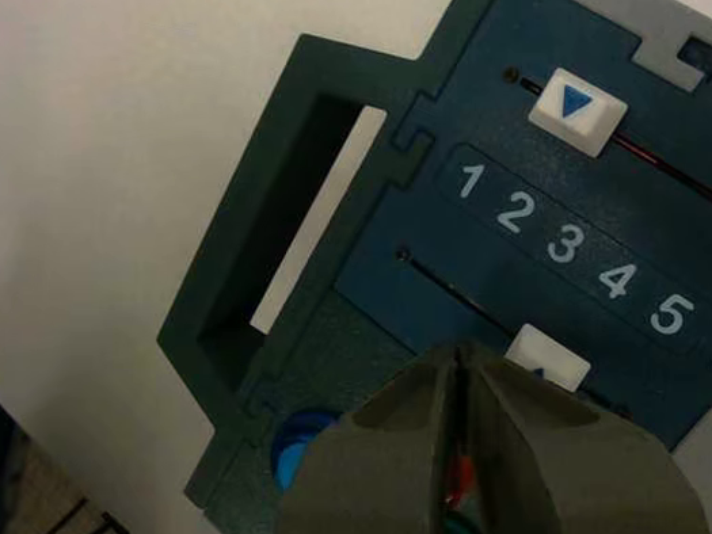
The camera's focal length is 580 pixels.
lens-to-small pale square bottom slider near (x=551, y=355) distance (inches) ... 5.4
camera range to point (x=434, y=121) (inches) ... 5.9
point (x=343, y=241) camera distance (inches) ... 6.6
